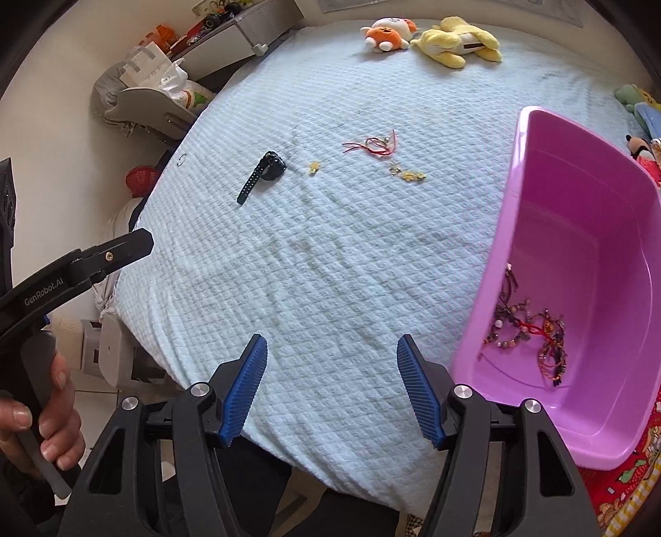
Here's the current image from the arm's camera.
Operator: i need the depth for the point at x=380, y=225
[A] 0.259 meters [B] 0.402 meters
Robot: B
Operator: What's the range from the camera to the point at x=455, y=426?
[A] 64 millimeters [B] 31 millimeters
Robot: A
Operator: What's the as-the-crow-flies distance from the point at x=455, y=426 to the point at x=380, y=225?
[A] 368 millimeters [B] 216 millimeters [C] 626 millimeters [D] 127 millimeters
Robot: A
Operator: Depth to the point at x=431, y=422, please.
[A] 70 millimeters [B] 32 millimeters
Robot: A
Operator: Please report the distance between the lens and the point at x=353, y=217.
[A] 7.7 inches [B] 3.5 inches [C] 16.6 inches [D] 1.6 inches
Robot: C
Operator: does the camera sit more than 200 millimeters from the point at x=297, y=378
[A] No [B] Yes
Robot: B
